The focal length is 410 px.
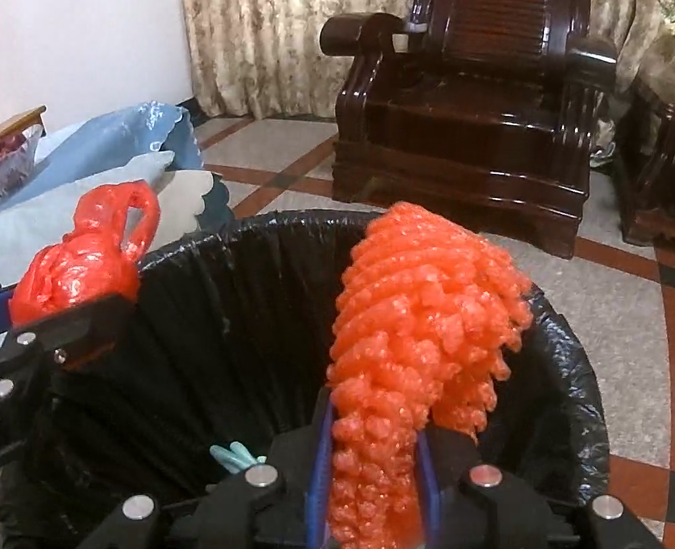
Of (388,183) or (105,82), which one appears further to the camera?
(105,82)

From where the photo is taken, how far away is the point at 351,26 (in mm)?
999

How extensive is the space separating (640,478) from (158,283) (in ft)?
2.648

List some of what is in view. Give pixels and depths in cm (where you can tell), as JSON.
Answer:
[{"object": "bin", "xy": [239, 293], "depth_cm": 31.2}, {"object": "orange foam net sleeve", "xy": [416, 345]}, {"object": "red bag", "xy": [87, 266], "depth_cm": 13.1}]

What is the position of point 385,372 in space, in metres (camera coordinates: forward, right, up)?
(0.086, 0.010, -0.021)

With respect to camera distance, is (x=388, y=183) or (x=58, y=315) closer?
(x=58, y=315)

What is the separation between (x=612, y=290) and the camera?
2.945 ft

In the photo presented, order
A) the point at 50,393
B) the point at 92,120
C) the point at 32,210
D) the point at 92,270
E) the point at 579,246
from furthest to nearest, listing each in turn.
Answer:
the point at 579,246, the point at 92,120, the point at 32,210, the point at 50,393, the point at 92,270

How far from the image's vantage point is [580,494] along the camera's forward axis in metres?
0.123

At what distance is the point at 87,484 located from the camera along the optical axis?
0.199m

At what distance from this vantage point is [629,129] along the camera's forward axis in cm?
126.6

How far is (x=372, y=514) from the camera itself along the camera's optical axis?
9.0 cm

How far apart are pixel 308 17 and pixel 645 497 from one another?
2.284 metres

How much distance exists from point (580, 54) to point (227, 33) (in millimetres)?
1992

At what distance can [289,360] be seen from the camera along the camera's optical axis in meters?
0.342

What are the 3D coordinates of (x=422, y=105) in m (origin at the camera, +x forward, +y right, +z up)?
(1.055, 0.230, 0.480)

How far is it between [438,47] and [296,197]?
31.91 inches

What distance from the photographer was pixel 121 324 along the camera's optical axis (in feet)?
0.442
